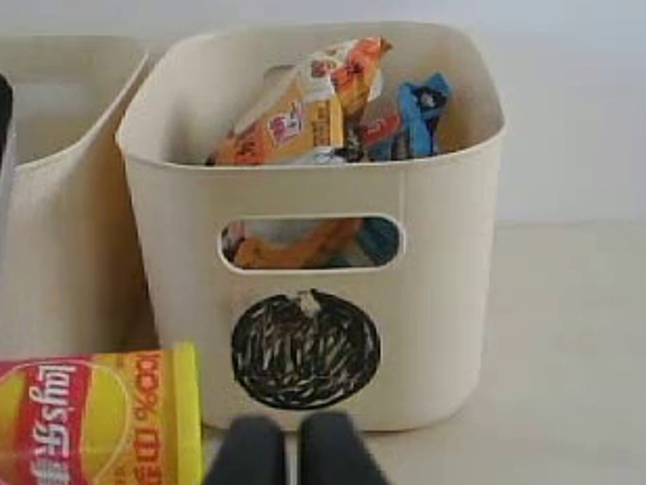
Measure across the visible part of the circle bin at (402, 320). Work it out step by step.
Actual span ≈ 15.8 cm
Opposite edges: (139, 226), (492, 226)
Apparent span = 492 - 139 = 353 px
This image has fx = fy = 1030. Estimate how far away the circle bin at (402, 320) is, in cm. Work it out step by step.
Depth = focal length * actual span / apparent span = 1030 * 15.8 / 353 = 46.1 cm
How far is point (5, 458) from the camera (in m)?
0.219
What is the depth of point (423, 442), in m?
0.481
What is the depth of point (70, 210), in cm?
46.1
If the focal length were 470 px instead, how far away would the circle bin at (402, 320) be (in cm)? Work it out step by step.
Depth = focal length * actual span / apparent span = 470 * 15.8 / 353 = 21.0 cm
